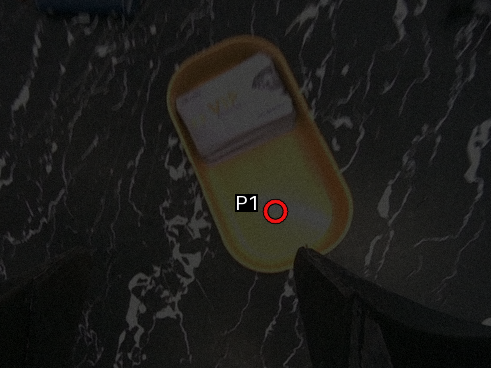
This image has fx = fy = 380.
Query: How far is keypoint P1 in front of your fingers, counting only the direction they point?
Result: The fingertips would draw level with keypoint P1 after a forward move of 12.4 cm.
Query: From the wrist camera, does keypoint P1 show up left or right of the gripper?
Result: From the hand's current position, keypoint P1 is to the right.
